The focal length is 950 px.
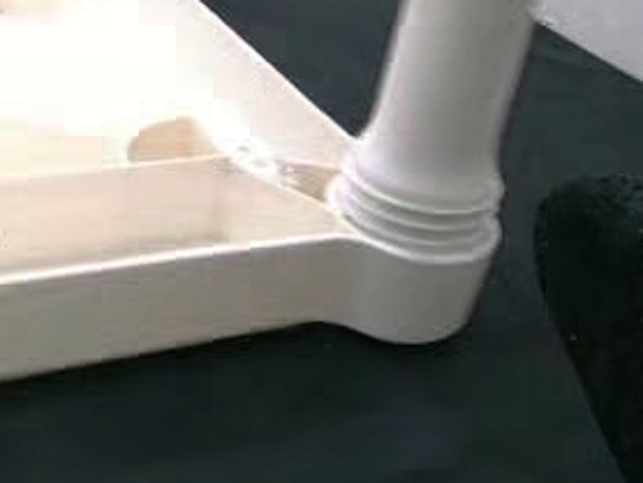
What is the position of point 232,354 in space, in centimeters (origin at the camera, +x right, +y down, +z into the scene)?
(-2.6, 3.2, 27.1)

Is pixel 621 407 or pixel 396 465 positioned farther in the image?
pixel 396 465

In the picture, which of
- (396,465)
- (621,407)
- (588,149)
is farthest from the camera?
(588,149)

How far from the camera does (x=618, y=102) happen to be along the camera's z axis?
1.633 ft

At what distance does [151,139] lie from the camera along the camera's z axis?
314mm

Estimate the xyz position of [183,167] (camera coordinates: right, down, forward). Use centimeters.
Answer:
(-4.3, -2.3, 29.0)

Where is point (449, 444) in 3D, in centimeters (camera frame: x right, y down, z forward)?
(3.2, 5.3, 25.7)

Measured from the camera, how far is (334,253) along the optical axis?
273mm

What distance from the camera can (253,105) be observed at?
0.356 meters

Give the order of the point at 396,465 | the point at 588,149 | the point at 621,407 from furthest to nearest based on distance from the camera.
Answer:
the point at 588,149
the point at 396,465
the point at 621,407

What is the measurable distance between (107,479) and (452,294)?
0.384ft

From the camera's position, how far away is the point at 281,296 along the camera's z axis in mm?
274

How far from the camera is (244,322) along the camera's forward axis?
0.272 meters

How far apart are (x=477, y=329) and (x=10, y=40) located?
24.7 centimetres

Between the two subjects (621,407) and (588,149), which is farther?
(588,149)

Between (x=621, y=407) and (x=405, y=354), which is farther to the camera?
(x=405, y=354)

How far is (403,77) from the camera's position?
0.269 metres

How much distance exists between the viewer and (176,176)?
28.9cm

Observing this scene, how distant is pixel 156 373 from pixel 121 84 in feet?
0.566

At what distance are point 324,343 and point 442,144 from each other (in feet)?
0.222

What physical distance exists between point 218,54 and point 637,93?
24.3 centimetres

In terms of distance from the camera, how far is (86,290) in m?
0.240
